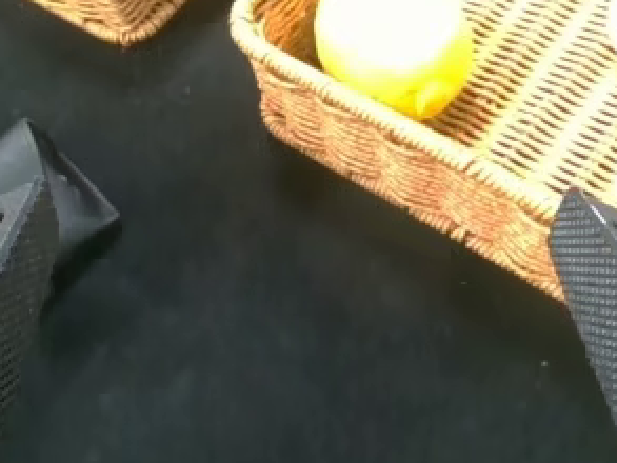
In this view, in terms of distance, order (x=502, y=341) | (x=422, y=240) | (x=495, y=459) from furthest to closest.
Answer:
1. (x=422, y=240)
2. (x=502, y=341)
3. (x=495, y=459)

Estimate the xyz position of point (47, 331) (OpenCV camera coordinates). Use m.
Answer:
(-0.126, 0.048, 0.320)

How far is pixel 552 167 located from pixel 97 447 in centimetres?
23.7

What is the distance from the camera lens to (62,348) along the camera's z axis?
12.40 inches

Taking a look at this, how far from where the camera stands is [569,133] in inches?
12.75

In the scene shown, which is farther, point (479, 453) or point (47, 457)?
point (47, 457)

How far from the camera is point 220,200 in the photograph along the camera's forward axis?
0.340 m

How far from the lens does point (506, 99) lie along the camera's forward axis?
0.339 meters

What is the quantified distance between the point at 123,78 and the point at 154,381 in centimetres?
18.1

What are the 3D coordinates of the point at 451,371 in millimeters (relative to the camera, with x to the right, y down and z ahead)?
(58, 57, 283)

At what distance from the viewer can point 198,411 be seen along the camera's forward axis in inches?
11.51

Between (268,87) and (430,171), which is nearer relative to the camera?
(430,171)

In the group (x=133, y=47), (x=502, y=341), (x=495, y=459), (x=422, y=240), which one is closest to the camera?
(x=495, y=459)

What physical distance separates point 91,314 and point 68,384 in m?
0.034

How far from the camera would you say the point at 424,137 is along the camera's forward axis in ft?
0.850

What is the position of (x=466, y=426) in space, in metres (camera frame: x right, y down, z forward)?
(0.061, 0.076, 0.272)

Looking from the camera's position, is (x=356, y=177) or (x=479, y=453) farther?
(x=356, y=177)

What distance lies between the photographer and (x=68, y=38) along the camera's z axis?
1.339 feet

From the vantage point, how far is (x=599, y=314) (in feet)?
0.377

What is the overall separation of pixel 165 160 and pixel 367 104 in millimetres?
131

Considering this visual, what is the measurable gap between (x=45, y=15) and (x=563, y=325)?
1.143 ft

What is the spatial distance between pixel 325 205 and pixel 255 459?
0.398ft

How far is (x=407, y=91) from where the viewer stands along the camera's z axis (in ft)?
0.974
